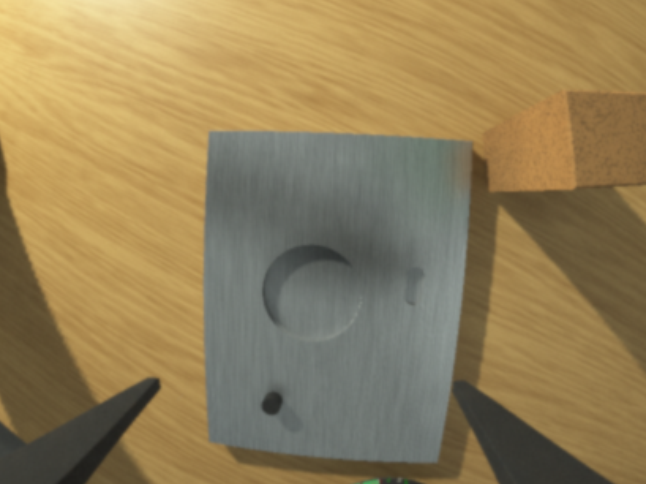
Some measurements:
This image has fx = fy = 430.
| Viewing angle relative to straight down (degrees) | 8° |
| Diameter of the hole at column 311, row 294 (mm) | 49 millimetres |
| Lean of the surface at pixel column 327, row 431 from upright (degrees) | 90° |
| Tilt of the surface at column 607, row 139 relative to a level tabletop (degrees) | 0° |
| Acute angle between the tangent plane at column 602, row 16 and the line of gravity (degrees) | 90° |
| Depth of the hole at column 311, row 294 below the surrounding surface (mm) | 6 millimetres |
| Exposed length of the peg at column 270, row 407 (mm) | 8 millimetres |
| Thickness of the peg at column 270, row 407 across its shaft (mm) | 10 millimetres |
